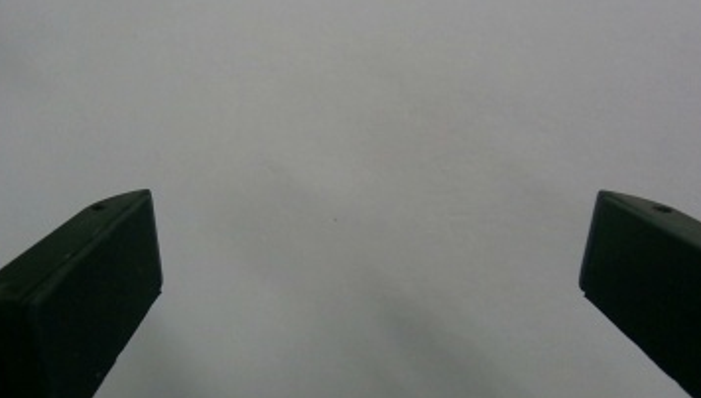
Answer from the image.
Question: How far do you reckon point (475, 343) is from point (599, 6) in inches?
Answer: ~7.3 in.

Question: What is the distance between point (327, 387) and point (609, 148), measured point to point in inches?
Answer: ~6.0 in.

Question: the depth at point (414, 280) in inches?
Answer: ~6.6 in.

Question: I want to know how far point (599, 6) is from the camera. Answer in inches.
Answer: ~8.8 in.

